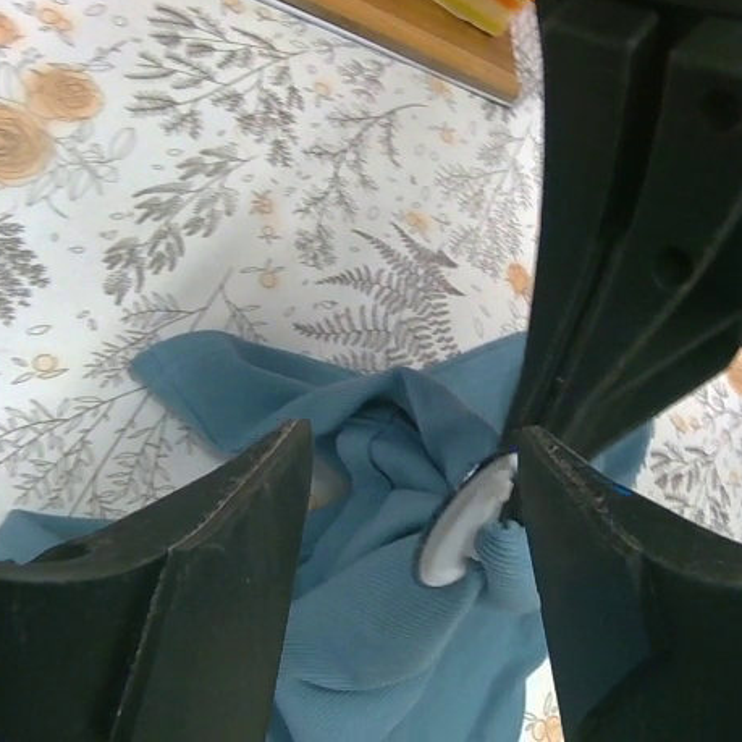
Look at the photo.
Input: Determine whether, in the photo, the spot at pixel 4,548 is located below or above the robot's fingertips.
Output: below
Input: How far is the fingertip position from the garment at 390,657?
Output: 110 millimetres
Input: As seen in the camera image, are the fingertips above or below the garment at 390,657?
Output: above
